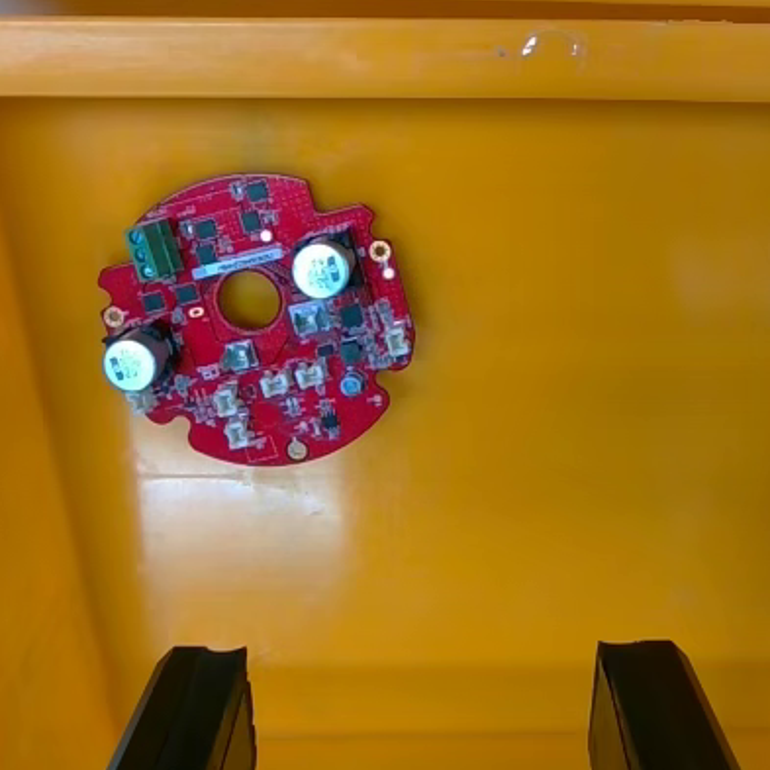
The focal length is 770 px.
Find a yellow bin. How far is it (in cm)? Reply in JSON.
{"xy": [665, 302], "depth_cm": 24.2}
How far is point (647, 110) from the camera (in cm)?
21.8
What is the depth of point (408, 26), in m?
0.146
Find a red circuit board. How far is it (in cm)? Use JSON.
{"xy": [298, 386], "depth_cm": 23.6}
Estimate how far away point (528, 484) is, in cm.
27.0
